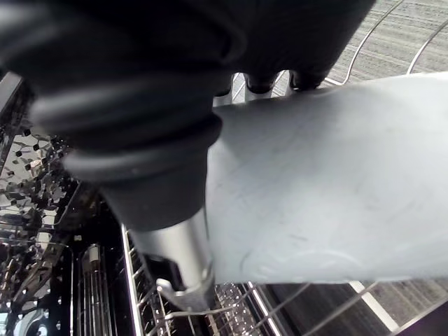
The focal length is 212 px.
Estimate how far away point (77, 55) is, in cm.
4.1
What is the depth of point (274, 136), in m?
0.081
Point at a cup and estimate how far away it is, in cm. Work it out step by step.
Position in the image: (329, 183)
Endpoints: (327, 89), (327, 283)
Span in the image = 283 - 89 = 194 px
Real span ~ 7.4 cm
Distance from the camera = focal length * real span / span in the image = 212 * 7.4 / 194 = 8.1 cm
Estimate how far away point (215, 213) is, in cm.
7.9
